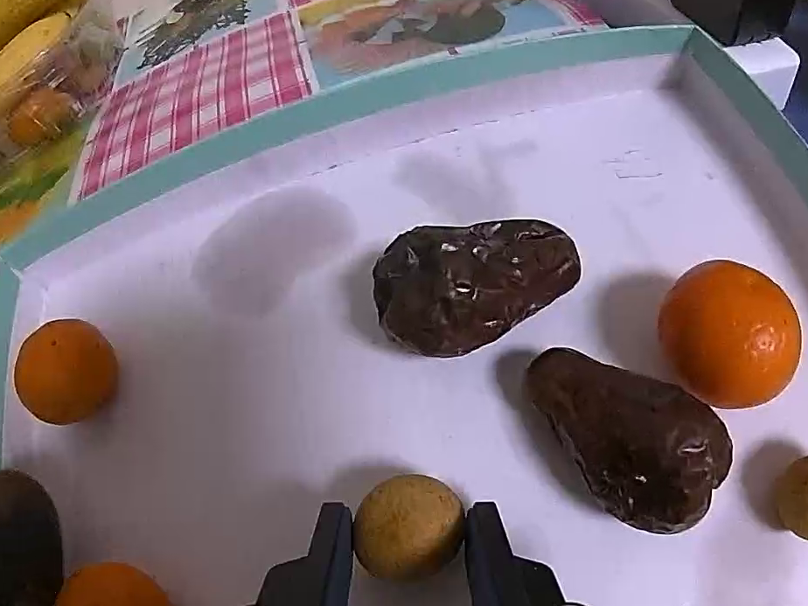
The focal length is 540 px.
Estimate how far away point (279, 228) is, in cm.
17.6
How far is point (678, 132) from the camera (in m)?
0.16
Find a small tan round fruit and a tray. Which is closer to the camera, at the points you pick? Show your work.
Small tan round fruit: at (407, 526), depth ≈ 11.2 cm
Tray: at (492, 70), depth ≈ 16.1 cm
Compare the depths: 11.2 < 16.1
Closer to the camera: small tan round fruit
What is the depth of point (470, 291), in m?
0.12
